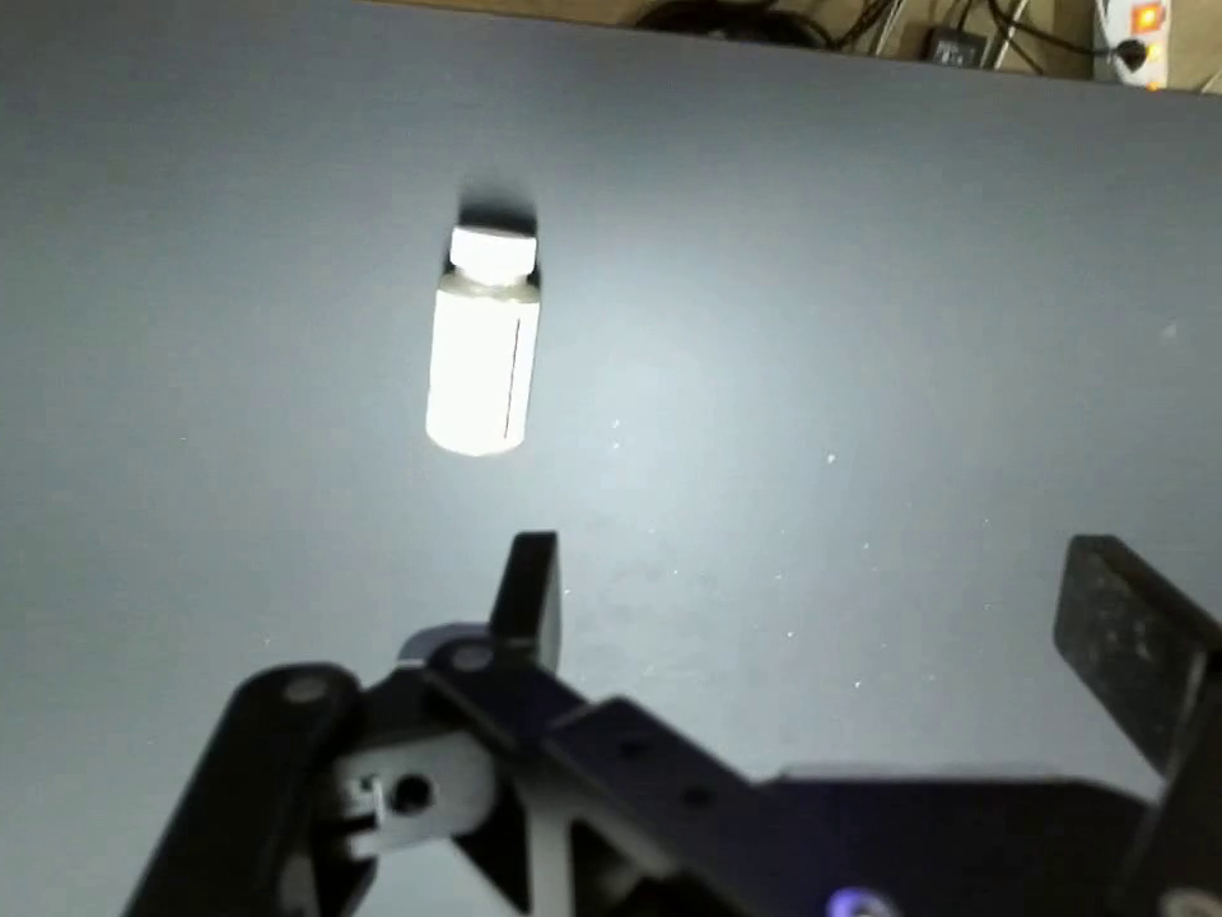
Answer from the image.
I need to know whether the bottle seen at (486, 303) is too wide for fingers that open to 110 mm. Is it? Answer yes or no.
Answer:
no
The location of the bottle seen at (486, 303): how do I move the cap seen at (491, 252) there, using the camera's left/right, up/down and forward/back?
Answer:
left by 2 mm, then down by 25 mm, then forward by 0 mm
